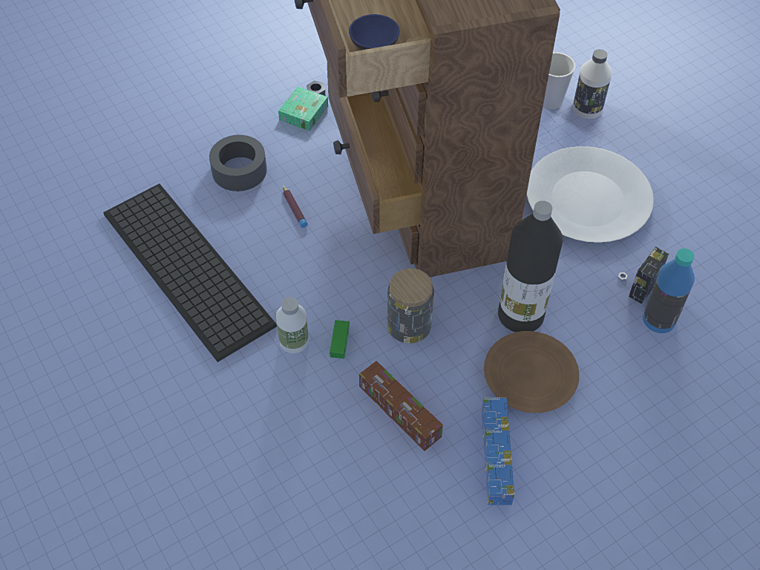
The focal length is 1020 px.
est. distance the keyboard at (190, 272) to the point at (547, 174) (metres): 0.8
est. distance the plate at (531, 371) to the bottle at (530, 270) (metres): 0.2
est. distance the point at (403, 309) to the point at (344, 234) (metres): 0.3
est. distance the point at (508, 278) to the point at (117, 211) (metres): 0.8
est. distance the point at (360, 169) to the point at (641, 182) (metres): 0.6
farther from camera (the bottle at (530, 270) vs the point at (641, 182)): point at (641, 182)
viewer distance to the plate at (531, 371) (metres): 1.8
